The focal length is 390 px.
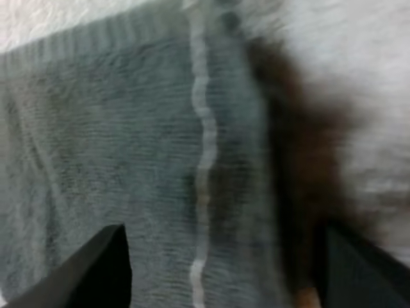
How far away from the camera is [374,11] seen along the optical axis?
86mm

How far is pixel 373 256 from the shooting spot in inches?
3.33

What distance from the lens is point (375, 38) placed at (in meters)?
0.09

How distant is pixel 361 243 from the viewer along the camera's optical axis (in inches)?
3.55

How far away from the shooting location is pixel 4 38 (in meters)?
0.20

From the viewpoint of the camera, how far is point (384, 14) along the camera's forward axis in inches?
3.35

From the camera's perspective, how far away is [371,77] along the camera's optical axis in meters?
0.09

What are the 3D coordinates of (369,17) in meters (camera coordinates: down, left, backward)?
(-0.032, -0.035, -0.087)

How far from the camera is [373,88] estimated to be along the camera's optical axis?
90mm

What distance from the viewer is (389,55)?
0.09m
